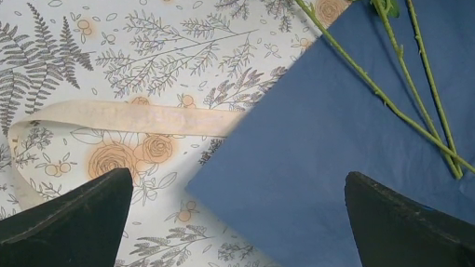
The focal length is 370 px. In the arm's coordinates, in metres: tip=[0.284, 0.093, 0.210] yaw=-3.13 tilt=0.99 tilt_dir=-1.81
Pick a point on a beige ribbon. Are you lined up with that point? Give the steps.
Beige ribbon: at (114, 116)
Where the gripper would land if lowered straight down: (161, 166)
Gap right in the image ≈ -0.041 m
Gap up in the image ≈ 0.043 m
Image right, in the arm's axes = (cos(yaw), sin(yaw)) = (cos(-3.13), sin(-3.13)) = (-1.000, -0.012)
Image up, in the arm's axes = (-sin(yaw), cos(yaw)) = (0.012, -1.000)
Move = gap right · image right + gap up · image up = -0.041 · (-1.000, -0.012) + 0.043 · (0.012, -1.000) = (0.042, -0.043) m
New position = tip + move = (0.284, 0.093) + (0.042, -0.043) = (0.326, 0.050) m
Distance to move = √(0.042² + (-0.043)²) = 0.060 m
Lined up (within 0.02 m)? 0.060 ≥ 0.02, so no
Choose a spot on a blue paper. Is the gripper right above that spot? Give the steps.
Blue paper: at (273, 181)
Where the gripper would land if lowered straight down: (161, 166)
Gap right in the image ≈ 0.108 m
Gap up in the image ≈ -0.014 m
Image right, in the arm's axes = (cos(yaw), sin(yaw)) = (cos(-3.13), sin(-3.13)) = (-1.000, -0.012)
Image up, in the arm's axes = (-sin(yaw), cos(yaw)) = (0.012, -1.000)
Move = gap right · image right + gap up · image up = 0.108 · (-1.000, -0.012) + (-0.014) · (0.012, -1.000) = (-0.108, 0.013) m
New position = tip + move = (0.284, 0.093) + (-0.108, 0.013) = (0.176, 0.106) m
Distance to move = √((-0.108)² + 0.013²) = 0.109 m
Lined up (within 0.02 m)? 0.109 ≥ 0.02, so no
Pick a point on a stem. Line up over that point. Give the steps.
Stem: at (447, 133)
Where the gripper would land if lowered straight down: (161, 166)
Gap right in the image ≈ 0.349 m
Gap up in the image ≈ 0.041 m
Image right, in the arm's axes = (cos(yaw), sin(yaw)) = (cos(-3.13), sin(-3.13)) = (-1.000, -0.012)
Image up, in the arm's axes = (-sin(yaw), cos(yaw)) = (0.012, -1.000)
Move = gap right · image right + gap up · image up = 0.349 · (-1.000, -0.012) + 0.041 · (0.012, -1.000) = (-0.349, -0.045) m
New position = tip + move = (0.284, 0.093) + (-0.349, -0.045) = (-0.065, 0.048) m
Distance to move = √((-0.349)² + (-0.045)²) = 0.352 m
Lined up to begin with (within 0.02 m)? 0.352 ≥ 0.02, so no
